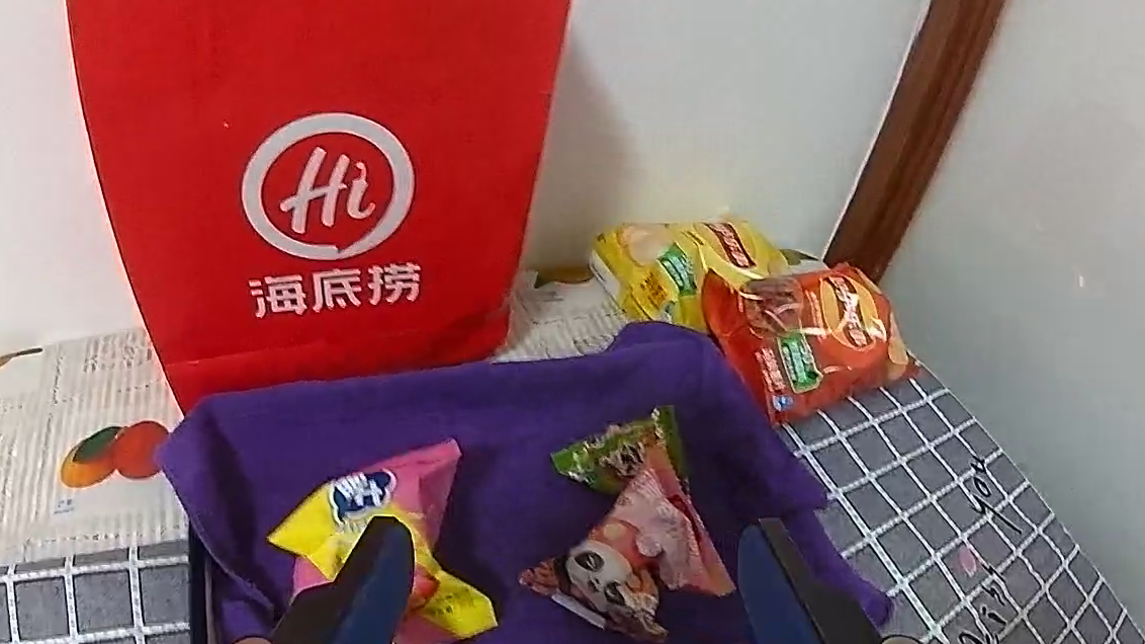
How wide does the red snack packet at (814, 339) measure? I'd estimate 101 millimeters.
